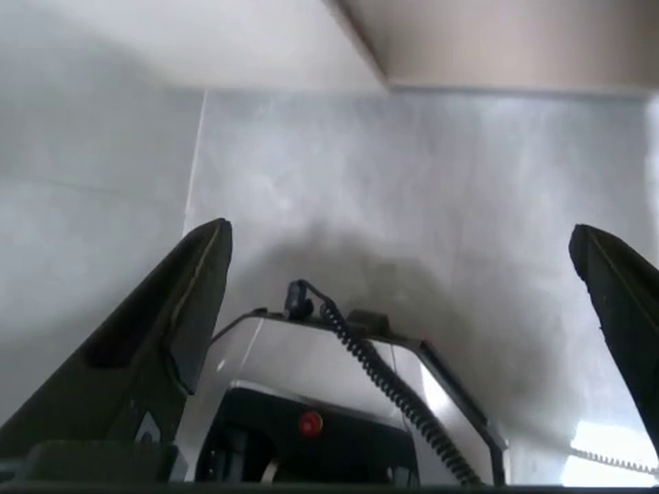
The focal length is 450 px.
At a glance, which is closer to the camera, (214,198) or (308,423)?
(308,423)

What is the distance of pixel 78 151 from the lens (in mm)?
720

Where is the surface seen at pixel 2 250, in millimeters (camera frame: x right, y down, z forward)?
(-439, 5, 647)

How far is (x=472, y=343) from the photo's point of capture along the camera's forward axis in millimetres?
711

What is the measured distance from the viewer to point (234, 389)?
0.60 metres

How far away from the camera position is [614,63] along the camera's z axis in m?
0.53

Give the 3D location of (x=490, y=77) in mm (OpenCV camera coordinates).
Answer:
(219, -230, 592)

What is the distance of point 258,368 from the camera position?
59.0cm

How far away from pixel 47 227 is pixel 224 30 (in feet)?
1.30

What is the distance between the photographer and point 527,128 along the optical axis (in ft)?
2.24

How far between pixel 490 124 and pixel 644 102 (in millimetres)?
221

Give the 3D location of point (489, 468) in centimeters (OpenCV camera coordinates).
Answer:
(18.9, 26.2, 51.5)

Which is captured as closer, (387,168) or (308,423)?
(308,423)

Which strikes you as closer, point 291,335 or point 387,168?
point 291,335

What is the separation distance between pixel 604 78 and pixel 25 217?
79.8 cm

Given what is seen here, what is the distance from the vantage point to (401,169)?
2.506ft

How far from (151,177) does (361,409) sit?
575mm

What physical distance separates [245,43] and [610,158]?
0.54m

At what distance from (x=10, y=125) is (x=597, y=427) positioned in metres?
0.93

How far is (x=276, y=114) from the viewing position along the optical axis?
0.86 meters

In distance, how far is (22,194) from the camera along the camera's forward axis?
0.66 m
